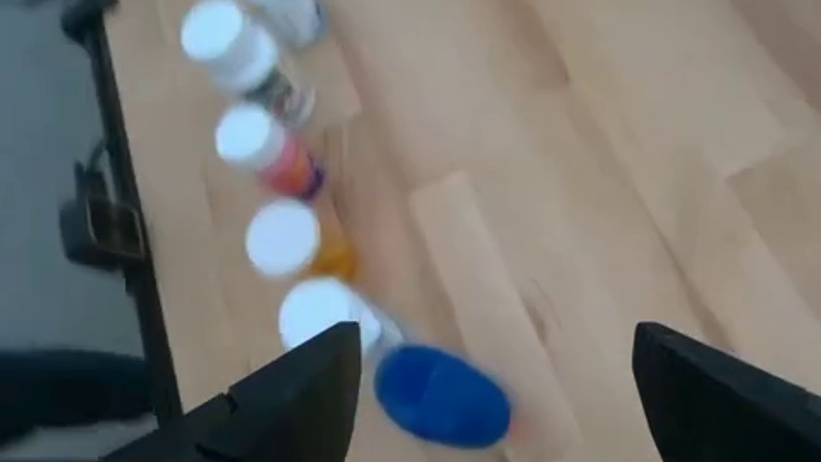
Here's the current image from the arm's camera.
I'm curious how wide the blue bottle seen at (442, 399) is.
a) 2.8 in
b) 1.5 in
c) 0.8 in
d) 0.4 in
b)
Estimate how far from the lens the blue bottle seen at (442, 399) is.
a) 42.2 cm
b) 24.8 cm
b)
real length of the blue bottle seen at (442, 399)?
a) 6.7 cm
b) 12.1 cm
a)
